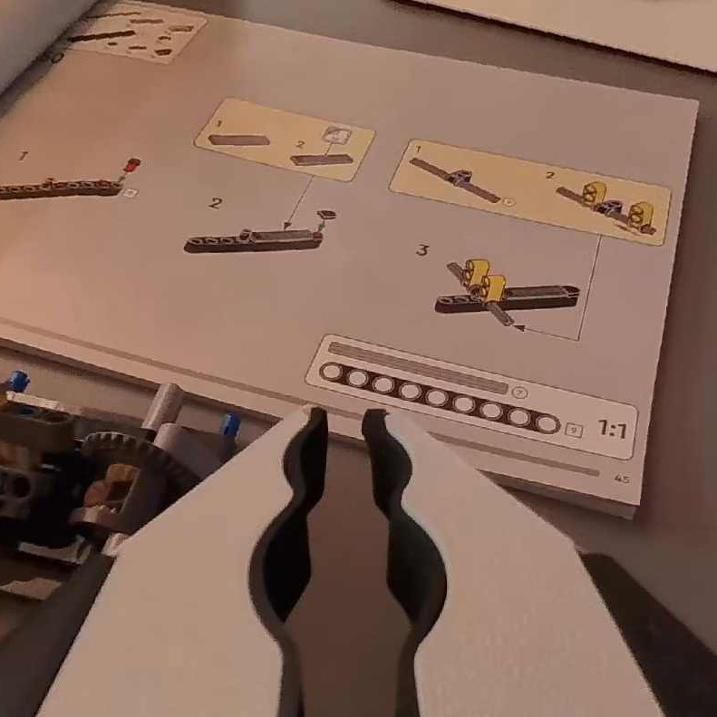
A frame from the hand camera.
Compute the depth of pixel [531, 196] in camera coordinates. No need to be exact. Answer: Maybe 28 centimeters.
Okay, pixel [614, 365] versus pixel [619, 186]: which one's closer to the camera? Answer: Pixel [614, 365].
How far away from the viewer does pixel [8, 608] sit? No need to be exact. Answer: Maybe 17 centimeters.
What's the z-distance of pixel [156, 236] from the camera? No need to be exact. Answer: The depth is 26 centimeters.
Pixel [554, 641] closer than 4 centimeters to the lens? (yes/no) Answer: no
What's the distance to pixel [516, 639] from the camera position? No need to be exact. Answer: Pixel [516, 639] sits about 8 centimeters away.
